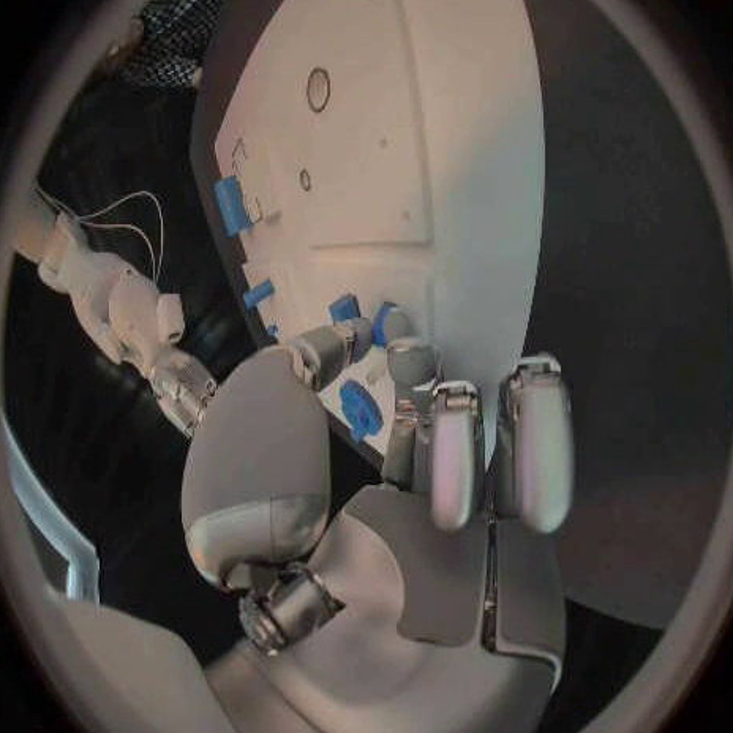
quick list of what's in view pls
Grey robot hand, white robotic arm with thin cables, pale board, several blue parts
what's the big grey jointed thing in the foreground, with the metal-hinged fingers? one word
Hand
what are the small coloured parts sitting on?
They're on a large pale board or panel with dark surroundings.
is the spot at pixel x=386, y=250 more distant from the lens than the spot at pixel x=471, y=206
yep
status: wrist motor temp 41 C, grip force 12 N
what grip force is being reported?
The reported grip force is 12 N.
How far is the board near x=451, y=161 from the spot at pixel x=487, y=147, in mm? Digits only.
18
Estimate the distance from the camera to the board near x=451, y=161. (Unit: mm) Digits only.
77
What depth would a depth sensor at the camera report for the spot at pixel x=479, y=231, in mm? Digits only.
85
